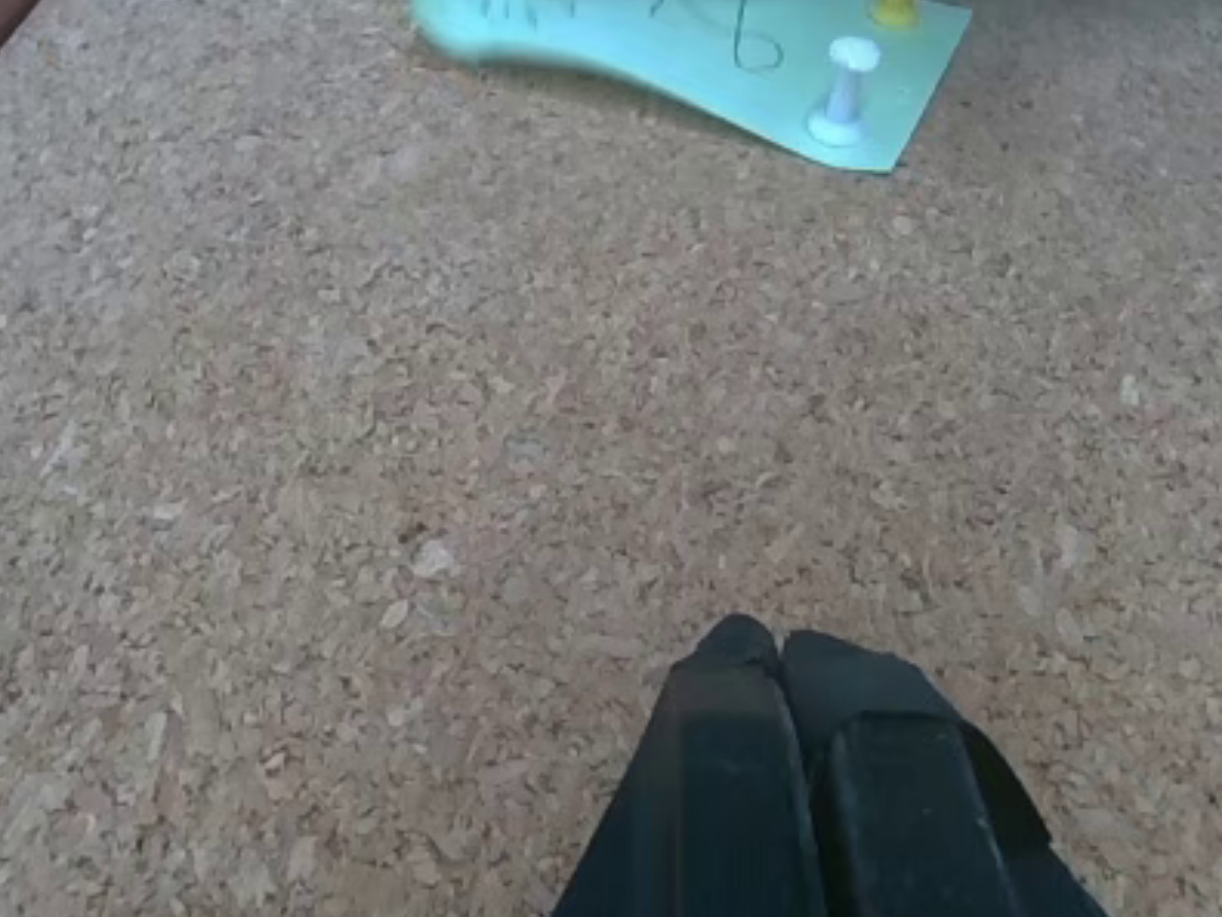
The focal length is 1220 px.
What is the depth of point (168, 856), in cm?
9.6
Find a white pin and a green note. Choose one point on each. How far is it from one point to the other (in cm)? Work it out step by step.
White pin: pixel (837, 121), depth ≈ 16.1 cm
Green note: pixel (720, 29), depth ≈ 17.8 cm
Gap across the image ≈ 2.5 cm
Depth gap = 17.8 - 16.1 = 1.7 cm
Total distance = sqrt(gap across the image^2 + depth gap^2) = sqrt(2.5^2 + 1.7^2) = 3.0 cm
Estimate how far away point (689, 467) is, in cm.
12.4
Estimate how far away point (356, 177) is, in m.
0.154
